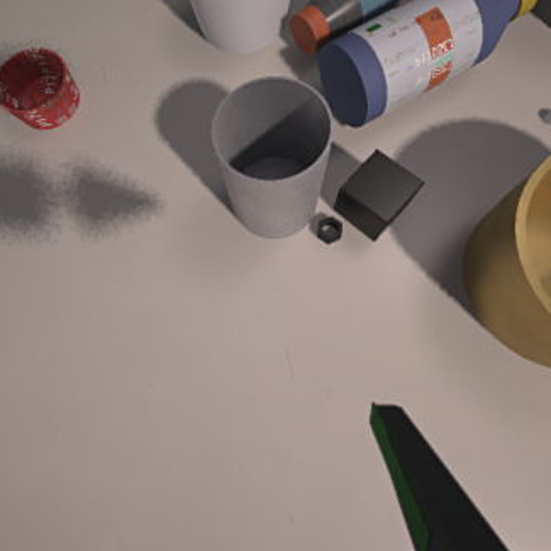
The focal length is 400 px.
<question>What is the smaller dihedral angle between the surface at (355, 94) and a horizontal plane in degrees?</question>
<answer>around 90°</answer>
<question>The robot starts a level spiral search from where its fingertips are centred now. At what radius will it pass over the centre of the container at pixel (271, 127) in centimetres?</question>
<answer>around 13.2 centimeters</answer>
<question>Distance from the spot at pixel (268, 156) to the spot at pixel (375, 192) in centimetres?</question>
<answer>around 8.3 centimeters</answer>
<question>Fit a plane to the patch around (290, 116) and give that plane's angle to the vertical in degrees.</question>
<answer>around 0°</answer>
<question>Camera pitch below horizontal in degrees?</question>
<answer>around 77°</answer>
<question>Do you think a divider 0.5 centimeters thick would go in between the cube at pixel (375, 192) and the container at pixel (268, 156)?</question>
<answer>yes</answer>
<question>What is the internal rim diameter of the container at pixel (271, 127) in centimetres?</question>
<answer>around 6.0 centimeters</answer>
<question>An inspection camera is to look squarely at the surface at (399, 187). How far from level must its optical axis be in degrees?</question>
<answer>around 90°</answer>
